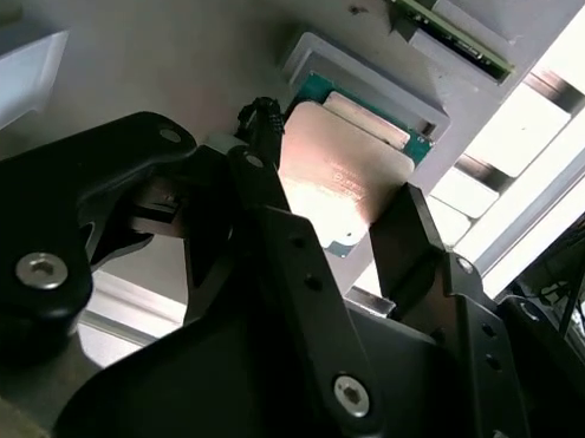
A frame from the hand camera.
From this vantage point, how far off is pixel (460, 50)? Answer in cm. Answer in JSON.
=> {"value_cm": 13.3}
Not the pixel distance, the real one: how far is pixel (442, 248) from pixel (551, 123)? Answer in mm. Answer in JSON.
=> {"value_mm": 84}
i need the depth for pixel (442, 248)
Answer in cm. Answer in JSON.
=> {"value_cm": 12.9}
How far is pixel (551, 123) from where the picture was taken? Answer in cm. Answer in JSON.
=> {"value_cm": 17.3}
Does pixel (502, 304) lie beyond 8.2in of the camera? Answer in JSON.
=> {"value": false}
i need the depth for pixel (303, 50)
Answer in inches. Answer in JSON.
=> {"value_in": 5.6}
